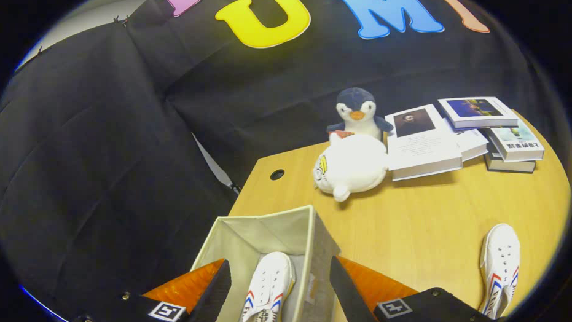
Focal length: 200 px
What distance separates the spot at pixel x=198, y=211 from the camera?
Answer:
The depth is 88.4 cm.
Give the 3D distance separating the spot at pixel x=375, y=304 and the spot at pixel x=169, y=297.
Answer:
Close to 10.9 cm.
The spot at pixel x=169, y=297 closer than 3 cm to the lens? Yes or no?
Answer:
no
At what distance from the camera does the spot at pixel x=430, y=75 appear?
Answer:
Roughly 51.6 cm from the viewpoint.
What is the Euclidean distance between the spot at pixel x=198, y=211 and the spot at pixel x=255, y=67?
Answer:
approx 78.0 cm
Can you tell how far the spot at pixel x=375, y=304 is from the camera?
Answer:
Around 6.7 cm.
